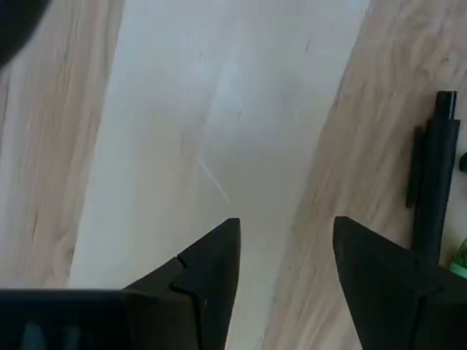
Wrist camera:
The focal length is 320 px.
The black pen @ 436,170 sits 0.058 m from the gripper's fingertips.
